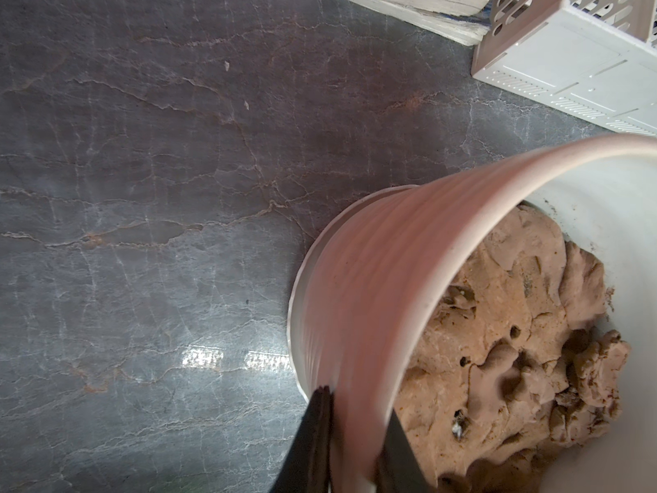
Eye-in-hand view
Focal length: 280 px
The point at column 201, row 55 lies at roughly 21.3 cm from the camera.
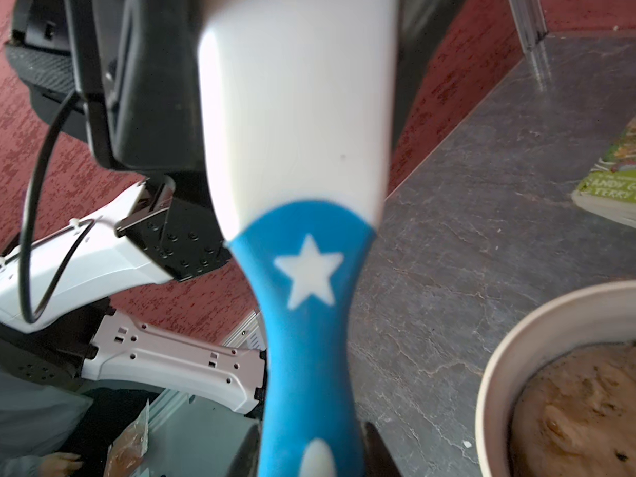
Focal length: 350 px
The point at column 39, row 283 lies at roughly 26.2 cm from the camera.
